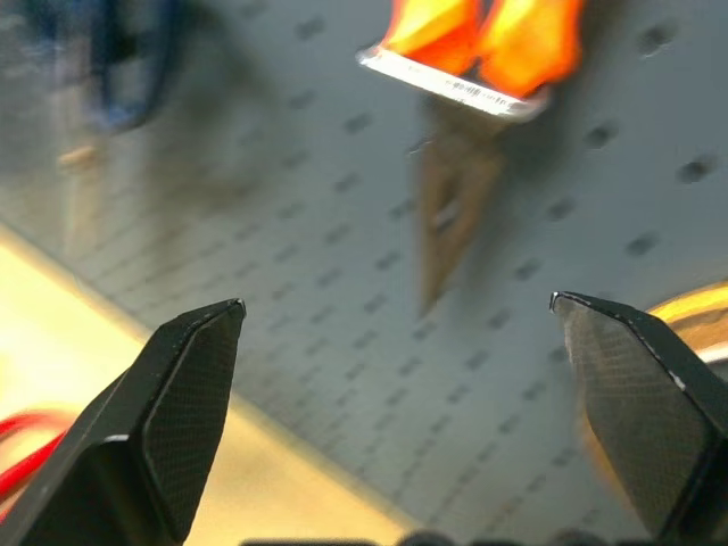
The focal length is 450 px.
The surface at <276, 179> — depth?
That's 185mm.

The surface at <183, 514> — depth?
That's 71mm.

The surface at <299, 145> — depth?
That's 171mm.

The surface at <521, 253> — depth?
That's 148mm.

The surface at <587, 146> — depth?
That's 126mm.

